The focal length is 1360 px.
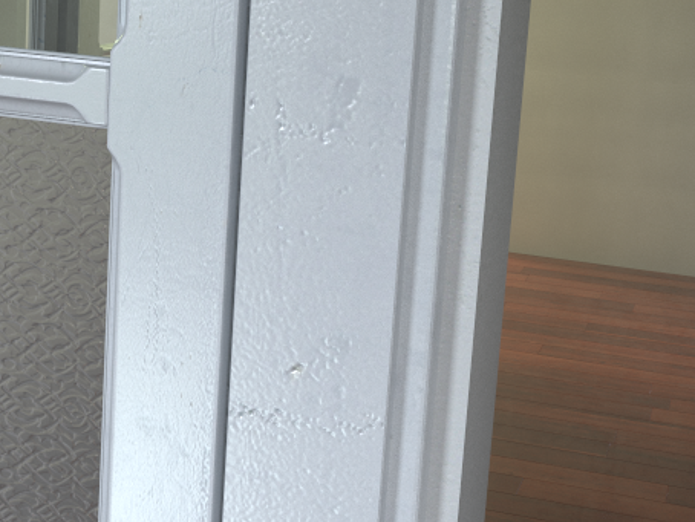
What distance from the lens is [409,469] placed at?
0.78 m

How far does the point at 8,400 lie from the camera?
86 centimetres

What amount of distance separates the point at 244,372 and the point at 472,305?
14cm

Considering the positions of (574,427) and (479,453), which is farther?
(574,427)

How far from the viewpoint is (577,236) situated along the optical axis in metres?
7.20

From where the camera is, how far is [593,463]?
4.52 meters

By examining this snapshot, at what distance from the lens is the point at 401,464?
779 millimetres

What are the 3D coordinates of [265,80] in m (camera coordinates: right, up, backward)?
(-0.04, 0.10, -0.74)

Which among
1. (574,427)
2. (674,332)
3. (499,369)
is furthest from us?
(674,332)

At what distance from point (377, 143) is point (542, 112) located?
6502mm

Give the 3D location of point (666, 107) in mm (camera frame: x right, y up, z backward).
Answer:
(1646, 789, -6915)

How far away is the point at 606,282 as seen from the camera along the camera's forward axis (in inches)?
269

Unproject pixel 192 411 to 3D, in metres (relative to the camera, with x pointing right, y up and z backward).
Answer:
(-0.09, -0.09, -0.81)

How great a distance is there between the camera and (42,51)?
31.6 inches

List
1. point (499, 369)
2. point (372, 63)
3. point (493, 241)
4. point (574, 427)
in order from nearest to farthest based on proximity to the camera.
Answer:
point (372, 63) → point (493, 241) → point (574, 427) → point (499, 369)

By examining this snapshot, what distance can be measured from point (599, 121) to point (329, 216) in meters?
6.46

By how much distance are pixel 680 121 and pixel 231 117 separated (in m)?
6.43

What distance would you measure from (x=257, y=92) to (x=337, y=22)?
0.06 meters

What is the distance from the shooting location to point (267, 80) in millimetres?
738

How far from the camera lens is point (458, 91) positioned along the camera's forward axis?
74 centimetres

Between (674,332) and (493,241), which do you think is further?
(674,332)

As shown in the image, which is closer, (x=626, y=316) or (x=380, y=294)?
(x=380, y=294)

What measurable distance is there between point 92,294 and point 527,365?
15.6 ft
